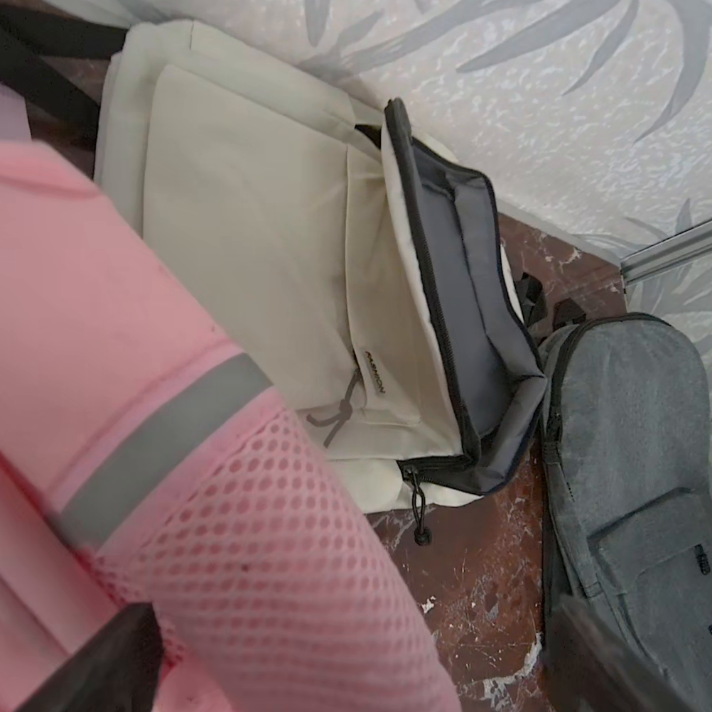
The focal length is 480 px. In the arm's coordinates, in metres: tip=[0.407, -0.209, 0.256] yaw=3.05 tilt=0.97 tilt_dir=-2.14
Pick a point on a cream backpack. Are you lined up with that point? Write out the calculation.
Cream backpack: at (265, 263)
Going straight down, the gripper lands at: (145, 574)
Offset right in the picture ≈ 0.055 m
Offset up in the picture ≈ 0.190 m
Picture right, in the arm's axes = (cos(yaw), sin(yaw)) = (cos(3.05), sin(3.05)) = (-0.996, 0.091)
Picture up, in the arm's axes = (-sin(yaw), cos(yaw)) = (-0.091, -0.996)
Move = offset right * picture right + offset up * picture up = 0.055 * (-0.996, 0.091) + 0.190 * (-0.091, -0.996) = (-0.072, -0.184) m
Target = tip + move = (0.407, -0.209) + (-0.072, -0.184) = (0.335, -0.393) m
Length of the move = sqrt((-0.072)^2 + (-0.184)^2) = 0.198 m
Lined up (within 0.02 m)? 0.198 >= 0.02, so no
